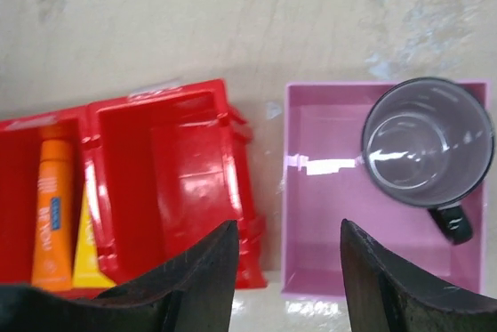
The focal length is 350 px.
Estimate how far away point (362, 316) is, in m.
0.100
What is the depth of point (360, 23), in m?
0.335
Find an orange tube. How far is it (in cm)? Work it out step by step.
Location: (52, 253)
Endpoints: (37, 215), (70, 215)
Span in pixels = 70 - 37 = 33 px
True span ≈ 3.0 cm
Distance from the camera = focal length * true span / span in pixels = 350 * 3.0 / 33 = 31.8 cm
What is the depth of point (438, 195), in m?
0.249
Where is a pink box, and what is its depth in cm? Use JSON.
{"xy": [329, 186], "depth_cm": 33.6}
